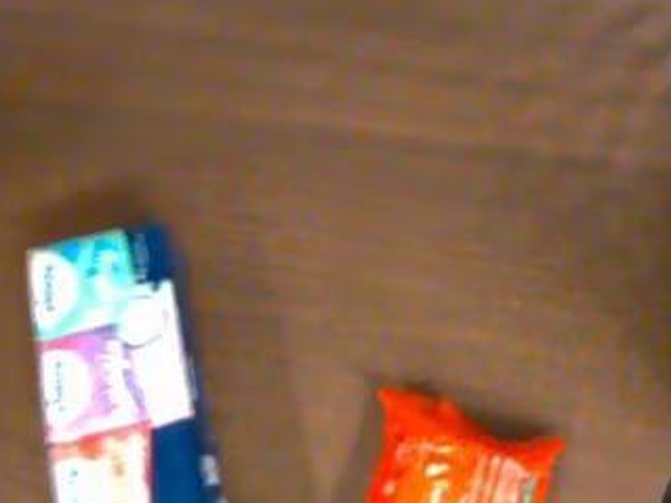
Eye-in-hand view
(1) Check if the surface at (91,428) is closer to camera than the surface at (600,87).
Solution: Yes.
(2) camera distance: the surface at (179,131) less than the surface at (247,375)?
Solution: No.
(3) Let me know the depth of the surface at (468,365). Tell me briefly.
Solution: Around 38 centimetres.
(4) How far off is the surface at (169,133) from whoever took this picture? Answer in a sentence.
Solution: The surface at (169,133) sits about 46 centimetres away.
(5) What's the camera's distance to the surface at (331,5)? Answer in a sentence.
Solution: It's 48 centimetres away.
